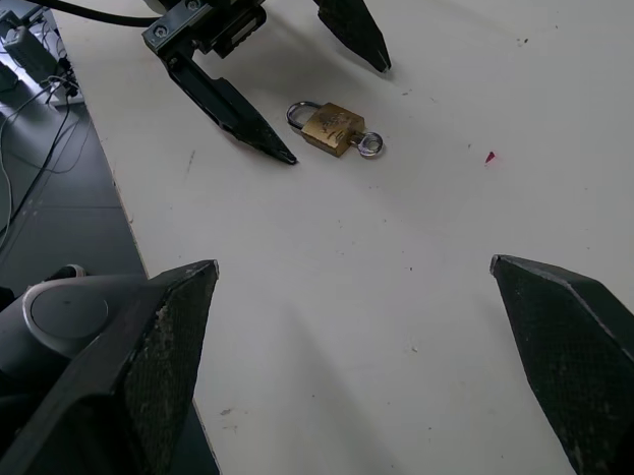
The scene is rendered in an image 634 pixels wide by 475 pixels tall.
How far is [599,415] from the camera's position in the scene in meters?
0.064

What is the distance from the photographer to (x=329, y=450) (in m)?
0.131

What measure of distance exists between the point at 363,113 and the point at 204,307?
0.147 meters

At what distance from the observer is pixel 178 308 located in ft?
0.251

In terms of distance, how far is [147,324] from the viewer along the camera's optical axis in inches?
2.59

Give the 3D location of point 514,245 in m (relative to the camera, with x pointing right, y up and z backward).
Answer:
(0.075, -0.003, -0.152)

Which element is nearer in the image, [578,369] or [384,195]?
[578,369]

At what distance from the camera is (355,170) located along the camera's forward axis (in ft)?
0.621

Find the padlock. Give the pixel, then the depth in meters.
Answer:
(332,128), 0.195 meters

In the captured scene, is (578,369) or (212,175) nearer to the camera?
(578,369)

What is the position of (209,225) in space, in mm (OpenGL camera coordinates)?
(-50, 6, -186)

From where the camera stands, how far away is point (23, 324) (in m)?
0.282

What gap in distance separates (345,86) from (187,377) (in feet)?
0.593

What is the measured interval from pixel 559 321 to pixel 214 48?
19.6cm

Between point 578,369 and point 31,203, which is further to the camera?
point 31,203

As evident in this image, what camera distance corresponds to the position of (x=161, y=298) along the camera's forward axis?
73 millimetres

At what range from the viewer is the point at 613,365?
6.2 cm

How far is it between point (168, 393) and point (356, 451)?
8.3 centimetres
